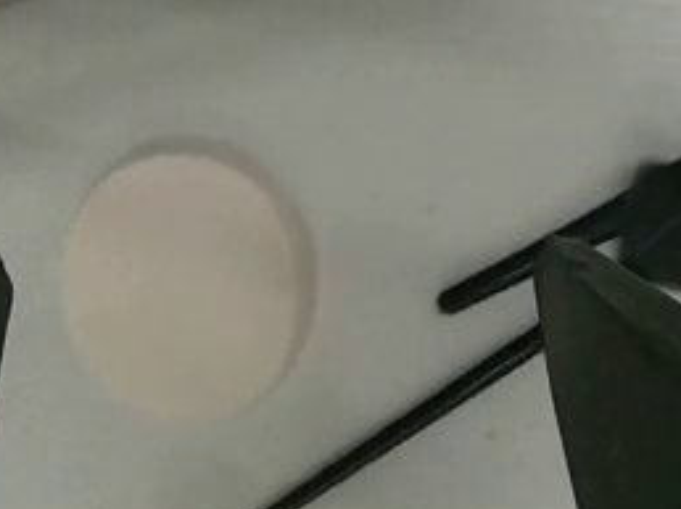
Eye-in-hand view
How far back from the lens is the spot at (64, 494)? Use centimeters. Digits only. 37.5
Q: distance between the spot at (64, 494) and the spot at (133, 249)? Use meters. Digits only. 0.092
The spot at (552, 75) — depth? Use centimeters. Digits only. 30.9
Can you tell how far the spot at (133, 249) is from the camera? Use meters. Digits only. 0.353
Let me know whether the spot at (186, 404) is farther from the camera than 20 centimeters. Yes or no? Yes.
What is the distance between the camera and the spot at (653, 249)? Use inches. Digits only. 11.7
